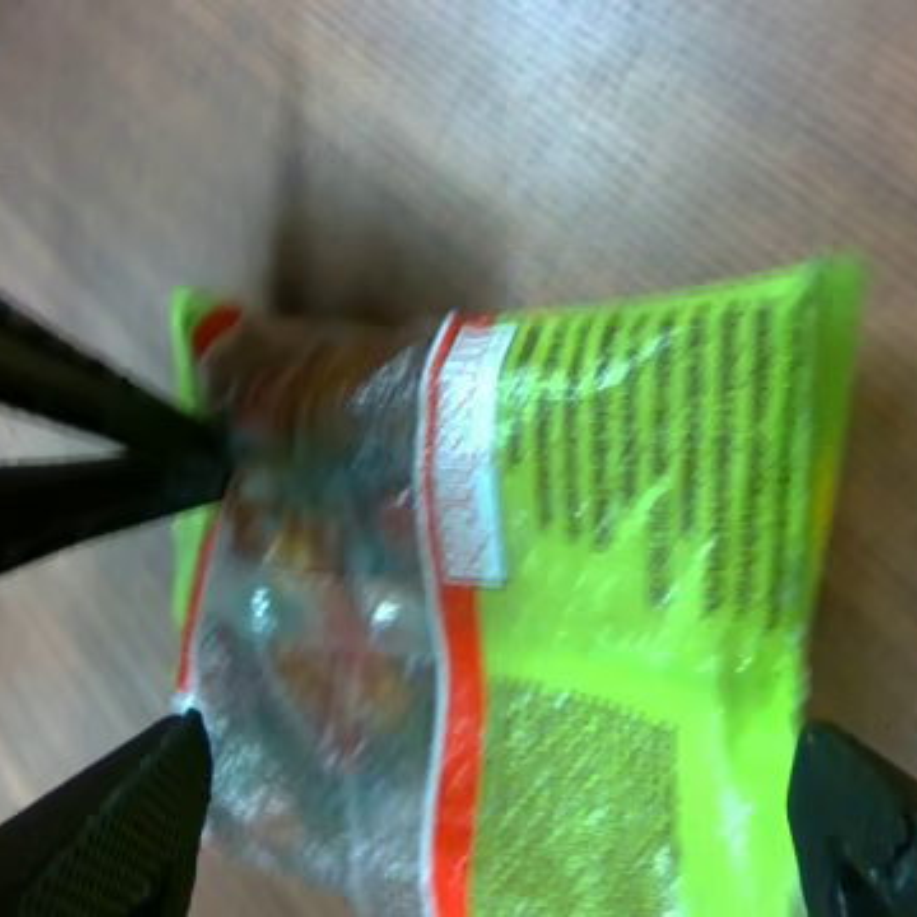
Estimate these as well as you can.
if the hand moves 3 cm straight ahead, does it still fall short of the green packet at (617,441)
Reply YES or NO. YES
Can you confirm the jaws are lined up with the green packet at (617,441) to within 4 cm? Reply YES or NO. YES
